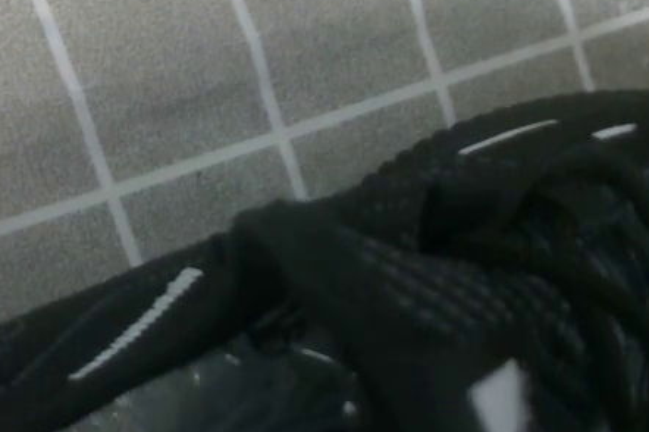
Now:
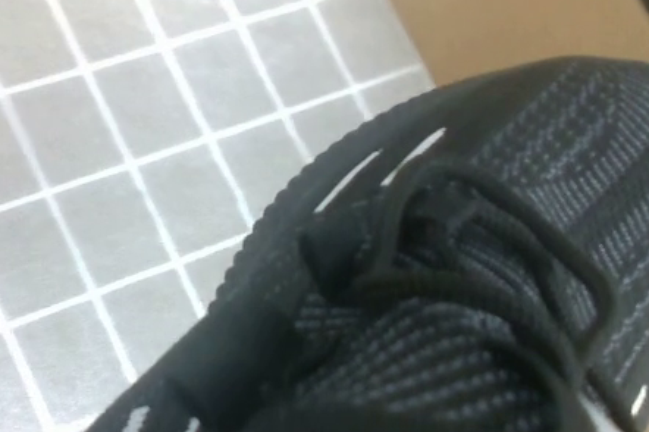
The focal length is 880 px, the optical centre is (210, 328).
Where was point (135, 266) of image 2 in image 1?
[15, 197]
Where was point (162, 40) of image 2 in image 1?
out of view
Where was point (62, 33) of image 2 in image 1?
out of view
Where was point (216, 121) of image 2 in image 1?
out of view
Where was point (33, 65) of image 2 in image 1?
out of view
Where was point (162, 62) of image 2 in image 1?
out of view
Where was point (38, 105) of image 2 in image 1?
out of view
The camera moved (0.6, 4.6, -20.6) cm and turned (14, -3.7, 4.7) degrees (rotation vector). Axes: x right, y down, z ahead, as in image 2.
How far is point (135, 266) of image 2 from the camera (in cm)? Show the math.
In image 1: (15, 197)
Lens distortion: small
Without the rotation = (15, 197) rotated by (-14, 3.7, -4.7) degrees = (74, 427)
Disparity in y = 427 − 266 = 161 px
Pixels from centre = 427 − 328 = 99 px
Depth = (focal length × move down − pixels from centre × move ahead) ÷ disparity = (880 × 4.6 − 99 × (-20.6)) ÷ 161 = (4048 − (-2039.4)) ÷ 161 = 6087.4 ÷ 161 = 37.8 cm
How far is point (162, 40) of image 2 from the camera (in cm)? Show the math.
In image 1: out of view, so can't triangulate
Estimated depth ≈ 41.2 cm
